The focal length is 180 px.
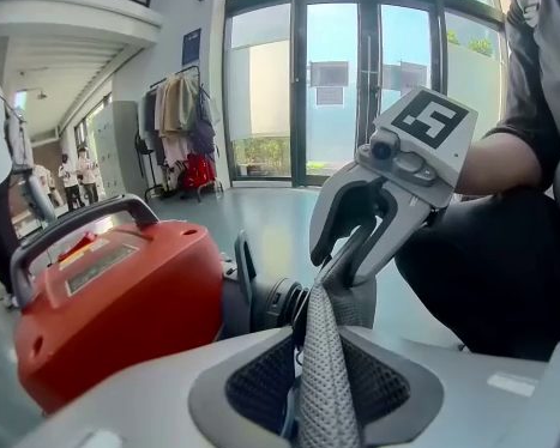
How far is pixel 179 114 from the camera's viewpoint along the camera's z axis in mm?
1496

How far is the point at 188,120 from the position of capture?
158.7 centimetres

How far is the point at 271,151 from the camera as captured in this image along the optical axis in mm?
2105

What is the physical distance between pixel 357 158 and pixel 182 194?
224.4cm

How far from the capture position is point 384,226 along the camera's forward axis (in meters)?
0.12

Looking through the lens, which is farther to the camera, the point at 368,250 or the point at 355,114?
the point at 355,114

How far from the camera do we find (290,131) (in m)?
1.88

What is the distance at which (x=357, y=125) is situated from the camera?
1617 mm

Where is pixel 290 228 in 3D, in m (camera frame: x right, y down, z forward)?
(0.069, 0.027, 1.188)

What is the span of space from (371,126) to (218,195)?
1724 mm

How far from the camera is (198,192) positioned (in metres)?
1.83

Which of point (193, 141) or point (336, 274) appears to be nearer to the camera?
point (336, 274)

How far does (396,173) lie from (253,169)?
230.7 cm

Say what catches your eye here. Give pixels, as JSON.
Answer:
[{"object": "grey mesh dust bag", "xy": [329, 447]}]

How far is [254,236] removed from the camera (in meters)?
1.13

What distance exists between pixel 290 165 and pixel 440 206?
2.05 metres

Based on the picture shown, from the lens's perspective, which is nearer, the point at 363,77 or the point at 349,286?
the point at 349,286

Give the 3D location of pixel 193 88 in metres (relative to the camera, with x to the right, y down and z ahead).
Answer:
(-0.901, -1.353, 1.567)
